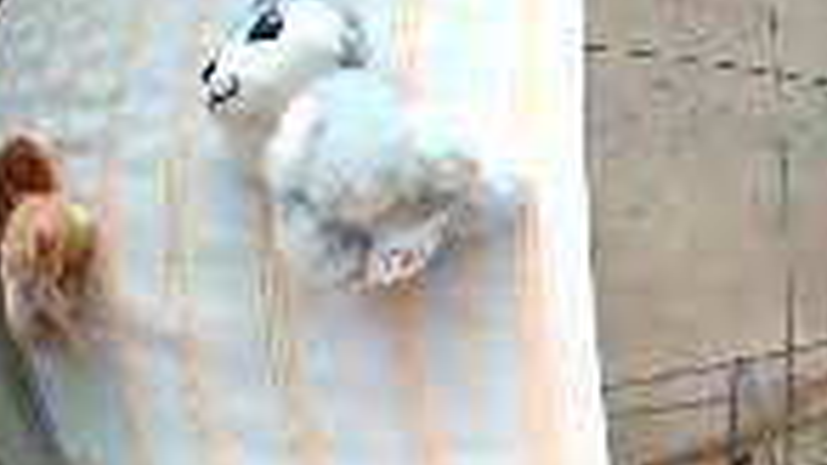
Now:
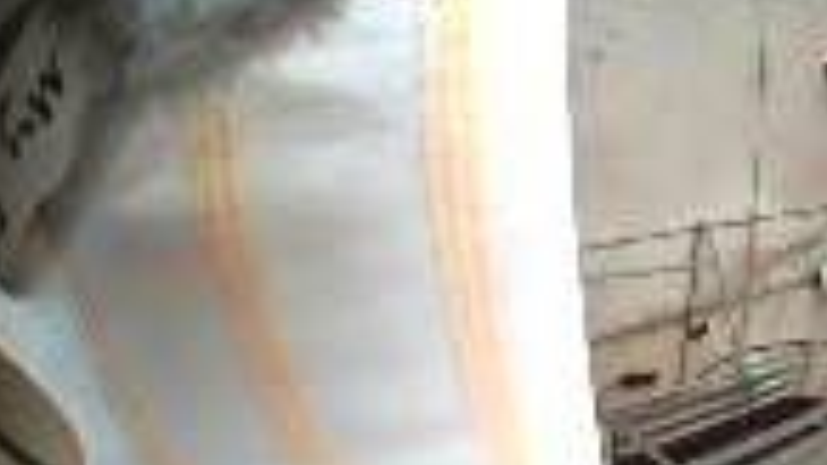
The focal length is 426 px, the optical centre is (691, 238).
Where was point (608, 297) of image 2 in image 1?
[651, 431]
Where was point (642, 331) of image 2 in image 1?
[686, 463]
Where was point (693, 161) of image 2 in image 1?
[728, 301]
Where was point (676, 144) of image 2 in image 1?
[711, 287]
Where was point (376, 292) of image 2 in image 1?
[490, 406]
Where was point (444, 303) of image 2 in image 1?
[526, 414]
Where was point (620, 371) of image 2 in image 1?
out of view
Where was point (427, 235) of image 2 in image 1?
[520, 377]
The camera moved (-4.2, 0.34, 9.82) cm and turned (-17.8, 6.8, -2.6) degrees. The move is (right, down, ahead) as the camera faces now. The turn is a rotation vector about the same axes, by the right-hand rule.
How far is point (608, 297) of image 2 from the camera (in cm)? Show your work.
Same point in image 1: (651, 431)
Lens distortion: too large to triangulate
Estimated depth: about 100.5 cm
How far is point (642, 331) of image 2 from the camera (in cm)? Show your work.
Same point in image 1: (686, 463)
Lens distortion: too large to triangulate
Estimated depth: about 108.2 cm
